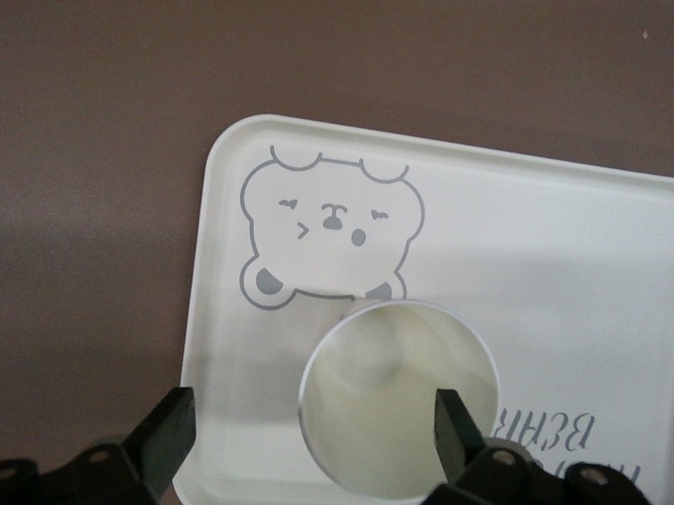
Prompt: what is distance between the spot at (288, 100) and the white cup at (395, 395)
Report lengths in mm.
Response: 173 millimetres

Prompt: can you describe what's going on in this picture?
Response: a white tray with a grey cartoon bear drawn on it sits on a brown surface, and there's a white cup on the tray. two black gripper fingers reach in from the bottom, one on either side of the view. some grey lettering on the tray is partly hidden and looks upside down.

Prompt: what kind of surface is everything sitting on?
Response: it's a plain, smooth brown surface, probably a tabletop.

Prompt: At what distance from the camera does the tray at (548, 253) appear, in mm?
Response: 244 millimetres

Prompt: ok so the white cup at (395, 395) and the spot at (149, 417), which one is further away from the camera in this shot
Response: the white cup at (395, 395)

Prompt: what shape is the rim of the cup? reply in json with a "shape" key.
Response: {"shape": "round"}

